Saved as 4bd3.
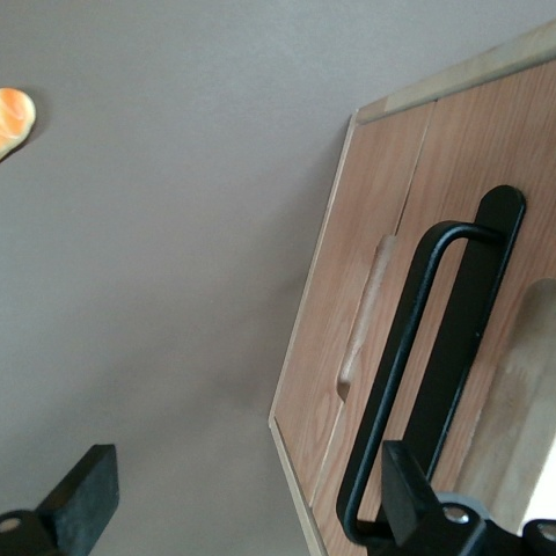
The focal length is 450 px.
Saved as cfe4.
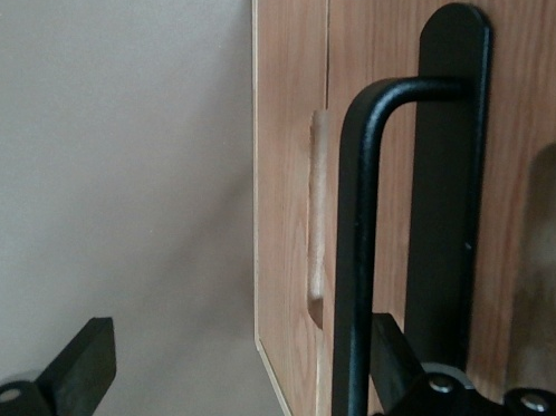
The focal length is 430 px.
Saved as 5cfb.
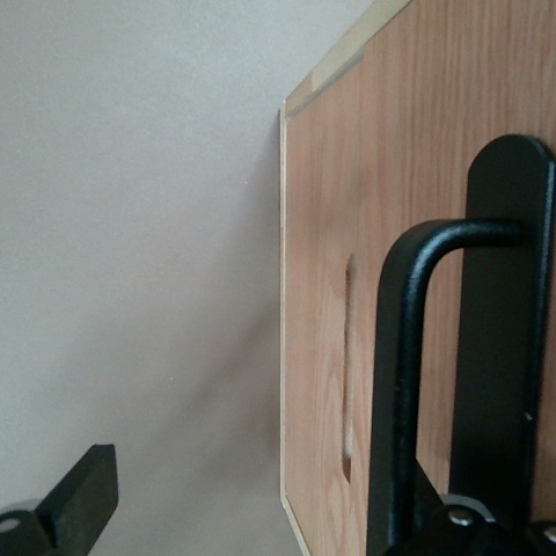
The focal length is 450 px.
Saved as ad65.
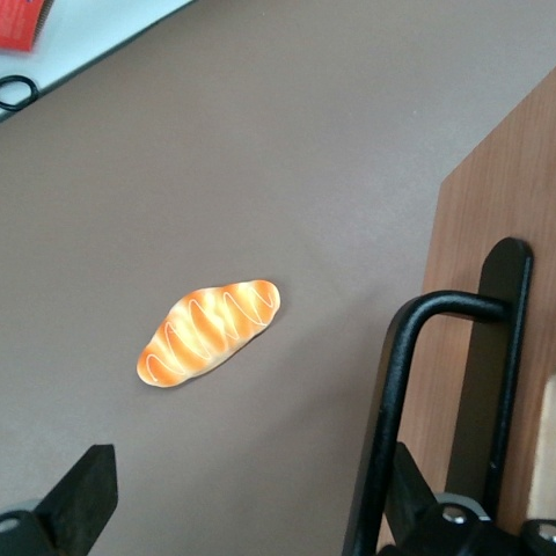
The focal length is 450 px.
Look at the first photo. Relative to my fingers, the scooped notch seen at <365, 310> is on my right.
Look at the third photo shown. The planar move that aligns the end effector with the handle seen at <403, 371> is 0.041 m right and 0.042 m up.
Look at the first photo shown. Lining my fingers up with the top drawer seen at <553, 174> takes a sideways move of 0.123 m right.
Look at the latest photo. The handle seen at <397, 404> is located 0.058 m from the end effector's fingertips.
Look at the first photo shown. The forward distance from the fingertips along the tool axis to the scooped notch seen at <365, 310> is 0.155 m.
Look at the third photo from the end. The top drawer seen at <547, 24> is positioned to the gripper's right.
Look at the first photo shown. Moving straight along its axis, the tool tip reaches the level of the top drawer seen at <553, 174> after 0.032 m.
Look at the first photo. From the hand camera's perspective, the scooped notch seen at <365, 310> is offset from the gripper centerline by 0.008 m up.
